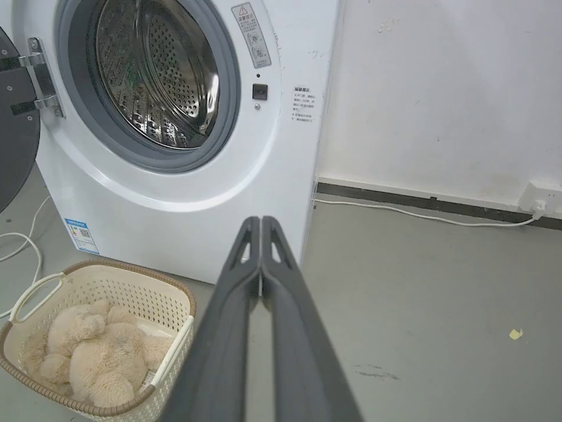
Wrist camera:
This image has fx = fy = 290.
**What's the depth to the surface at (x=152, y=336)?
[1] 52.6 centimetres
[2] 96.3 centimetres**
1

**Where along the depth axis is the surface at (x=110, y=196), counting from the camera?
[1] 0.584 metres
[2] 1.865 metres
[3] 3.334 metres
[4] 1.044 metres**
1

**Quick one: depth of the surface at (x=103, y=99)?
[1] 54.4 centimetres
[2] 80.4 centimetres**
1

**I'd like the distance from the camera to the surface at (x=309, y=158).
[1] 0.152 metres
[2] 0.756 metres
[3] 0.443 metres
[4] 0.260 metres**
3

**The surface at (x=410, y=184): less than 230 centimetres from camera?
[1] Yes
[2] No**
1

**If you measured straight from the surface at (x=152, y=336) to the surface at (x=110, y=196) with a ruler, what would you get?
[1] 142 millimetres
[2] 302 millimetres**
2

